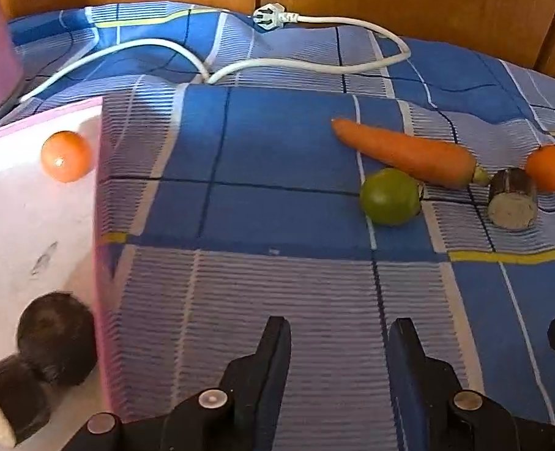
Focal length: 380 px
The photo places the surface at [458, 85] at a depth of 330 mm.
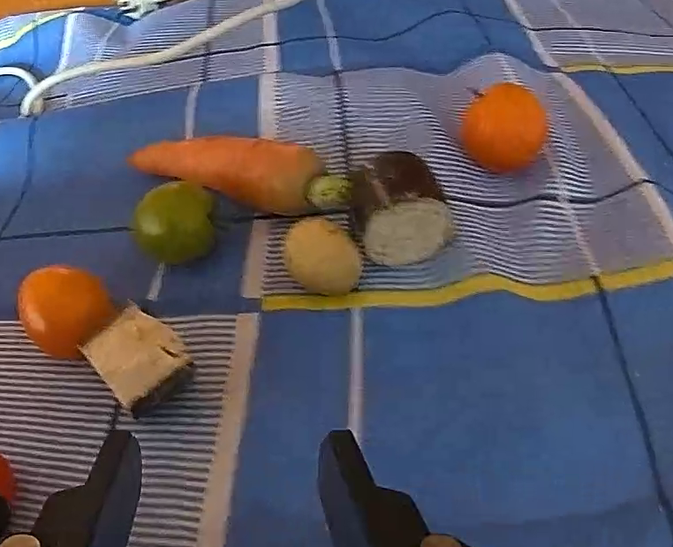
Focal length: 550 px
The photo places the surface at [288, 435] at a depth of 159 mm.
